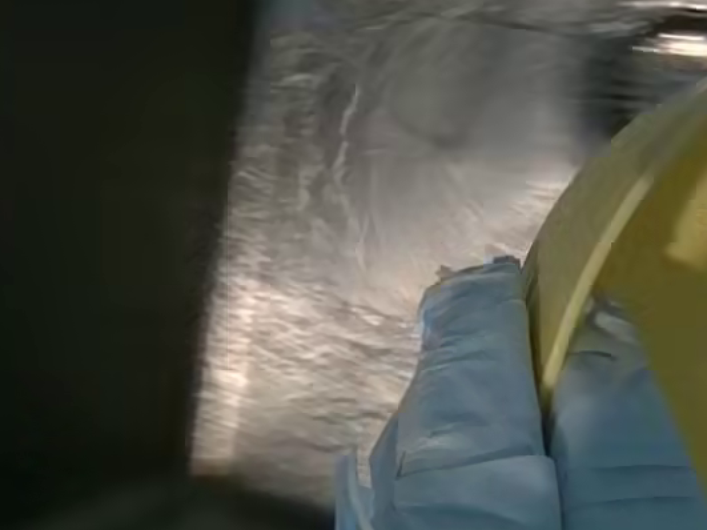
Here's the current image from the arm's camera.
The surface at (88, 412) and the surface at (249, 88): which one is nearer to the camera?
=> surface at (88, 412)
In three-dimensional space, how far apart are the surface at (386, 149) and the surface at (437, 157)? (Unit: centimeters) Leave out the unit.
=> 3.1
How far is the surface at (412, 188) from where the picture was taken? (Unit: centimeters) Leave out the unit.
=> 49.7
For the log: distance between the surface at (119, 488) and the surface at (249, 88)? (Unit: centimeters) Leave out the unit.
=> 23.9
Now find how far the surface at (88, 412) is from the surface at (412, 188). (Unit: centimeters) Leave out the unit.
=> 21.1
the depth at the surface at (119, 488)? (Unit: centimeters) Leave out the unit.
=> 45.0
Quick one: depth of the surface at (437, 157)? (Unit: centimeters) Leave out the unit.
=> 49.1
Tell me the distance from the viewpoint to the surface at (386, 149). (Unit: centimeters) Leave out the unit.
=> 50.2
